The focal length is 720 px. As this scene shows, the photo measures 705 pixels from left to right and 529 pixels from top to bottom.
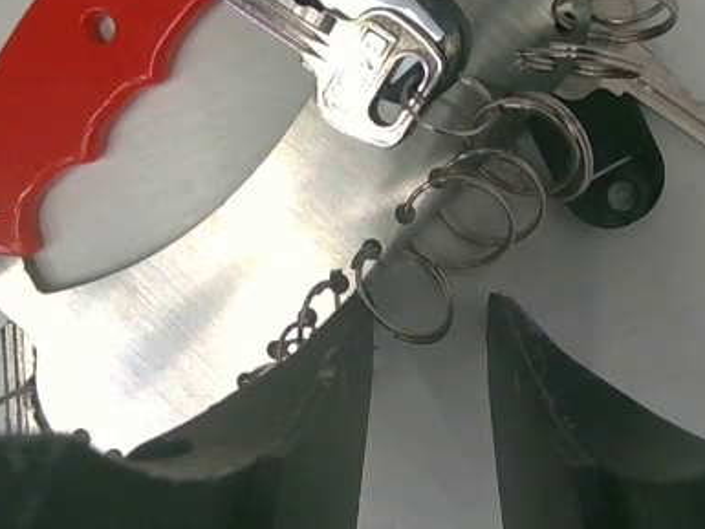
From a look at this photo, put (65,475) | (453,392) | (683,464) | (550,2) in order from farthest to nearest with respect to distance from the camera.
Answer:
1. (453,392)
2. (550,2)
3. (683,464)
4. (65,475)

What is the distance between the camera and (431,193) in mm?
145

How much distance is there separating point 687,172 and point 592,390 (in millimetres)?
74

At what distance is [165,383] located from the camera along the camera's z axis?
164 mm

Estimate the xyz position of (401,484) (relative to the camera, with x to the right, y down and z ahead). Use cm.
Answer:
(1.2, 5.0, 16.5)

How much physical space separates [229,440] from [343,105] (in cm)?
7.8

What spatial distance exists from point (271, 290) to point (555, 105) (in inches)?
2.75

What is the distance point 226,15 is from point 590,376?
102mm

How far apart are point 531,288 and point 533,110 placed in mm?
38

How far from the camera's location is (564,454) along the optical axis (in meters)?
0.072

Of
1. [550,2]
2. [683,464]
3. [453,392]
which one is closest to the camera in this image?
[683,464]

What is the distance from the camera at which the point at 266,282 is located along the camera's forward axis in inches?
6.10

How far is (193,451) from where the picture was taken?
0.254ft

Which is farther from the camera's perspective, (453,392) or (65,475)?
(453,392)

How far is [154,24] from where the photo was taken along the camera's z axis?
0.481 ft

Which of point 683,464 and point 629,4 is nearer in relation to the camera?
point 683,464

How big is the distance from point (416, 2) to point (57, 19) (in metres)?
0.073

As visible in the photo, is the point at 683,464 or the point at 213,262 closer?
the point at 683,464

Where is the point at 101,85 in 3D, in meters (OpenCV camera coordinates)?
(-0.051, -0.037, 0.151)

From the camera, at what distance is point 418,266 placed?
15.2 centimetres

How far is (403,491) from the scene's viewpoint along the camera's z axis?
0.166m

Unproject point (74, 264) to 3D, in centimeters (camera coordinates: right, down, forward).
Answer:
(-6.0, 0.0, 16.4)

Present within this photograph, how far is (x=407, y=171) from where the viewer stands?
144 millimetres
